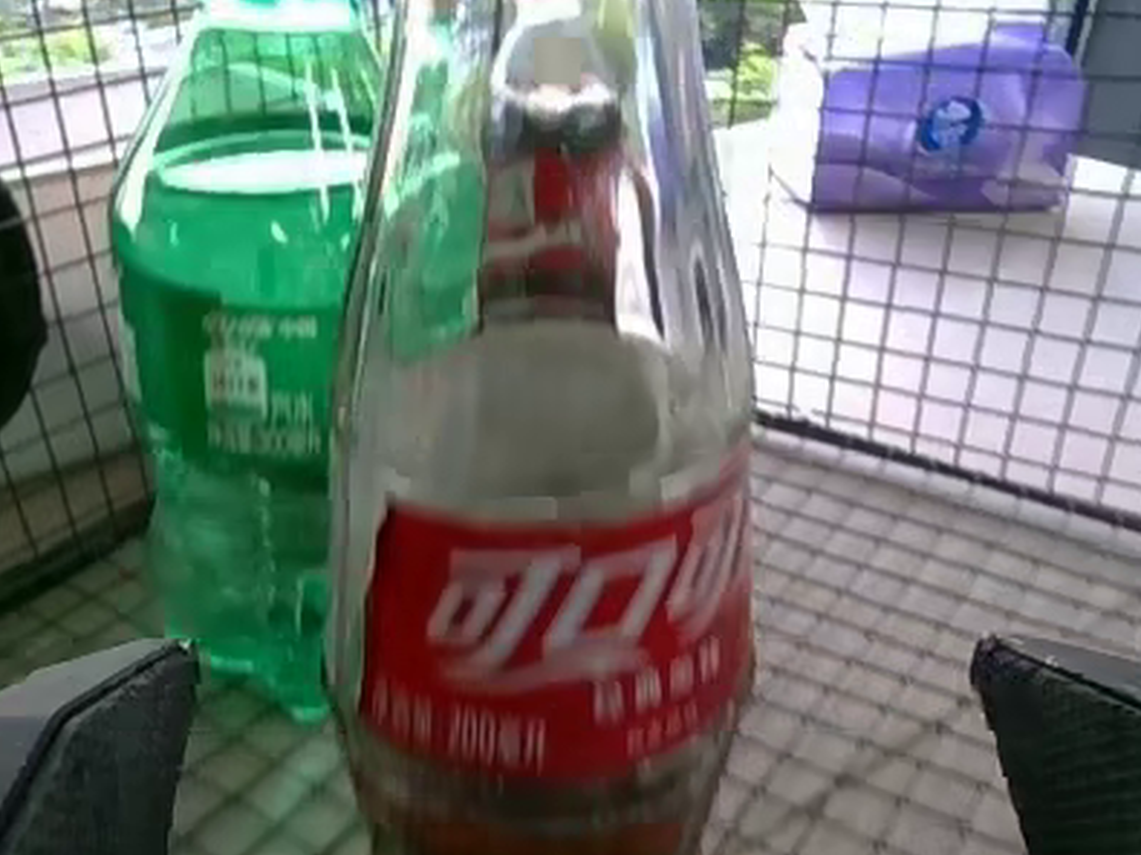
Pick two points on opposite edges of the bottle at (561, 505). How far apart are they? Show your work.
Actual size ~ 4.5 cm
Edges: (336, 505), (746, 505)
Apparent size = 746 - 336 = 410 px
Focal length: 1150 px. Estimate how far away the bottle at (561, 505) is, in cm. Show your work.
Distance = focal length * actual size / apparent size = 1150 * 4.5 / 410 = 12.6 cm
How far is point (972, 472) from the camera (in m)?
0.322
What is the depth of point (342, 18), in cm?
18.6
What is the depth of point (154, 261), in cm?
19.0
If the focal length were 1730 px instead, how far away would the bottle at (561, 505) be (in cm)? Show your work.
Distance = focal length * actual size / apparent size = 1730 * 4.5 / 410 = 19.0 cm
